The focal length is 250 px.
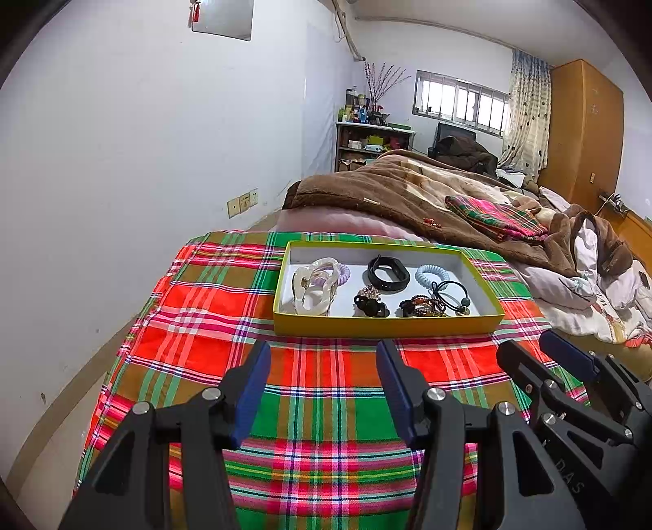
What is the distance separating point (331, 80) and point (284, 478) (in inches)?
96.05

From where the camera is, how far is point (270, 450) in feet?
0.53

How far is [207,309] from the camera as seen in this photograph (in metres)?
0.28

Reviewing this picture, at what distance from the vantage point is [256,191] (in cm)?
135.9

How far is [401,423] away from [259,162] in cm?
146.8

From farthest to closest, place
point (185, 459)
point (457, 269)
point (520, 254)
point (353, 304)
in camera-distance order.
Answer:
point (520, 254) > point (457, 269) > point (353, 304) > point (185, 459)

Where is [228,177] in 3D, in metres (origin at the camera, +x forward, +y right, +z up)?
(1.113, -0.465, 0.512)

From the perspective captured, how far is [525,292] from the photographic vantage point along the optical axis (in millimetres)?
335

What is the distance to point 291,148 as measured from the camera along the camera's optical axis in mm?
1545

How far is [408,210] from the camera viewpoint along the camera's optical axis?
0.62 meters

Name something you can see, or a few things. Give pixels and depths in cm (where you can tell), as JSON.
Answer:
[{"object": "purple coil tie", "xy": [344, 274]}, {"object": "pale blue coil tie", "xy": [433, 274]}, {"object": "black band", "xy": [388, 274]}, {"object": "yellow box", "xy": [387, 324], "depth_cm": 24.6}, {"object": "bead", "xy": [454, 296], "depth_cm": 32.2}, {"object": "beaded bracelet", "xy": [424, 306]}]

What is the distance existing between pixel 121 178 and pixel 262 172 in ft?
2.88

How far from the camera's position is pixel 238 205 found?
1249 millimetres

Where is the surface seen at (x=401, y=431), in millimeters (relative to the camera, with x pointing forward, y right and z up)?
(70, 27, -51)

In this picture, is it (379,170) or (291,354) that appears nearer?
(291,354)

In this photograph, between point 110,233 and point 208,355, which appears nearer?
point 208,355

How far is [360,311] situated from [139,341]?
26.8cm

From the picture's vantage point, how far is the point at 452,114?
194.7 cm
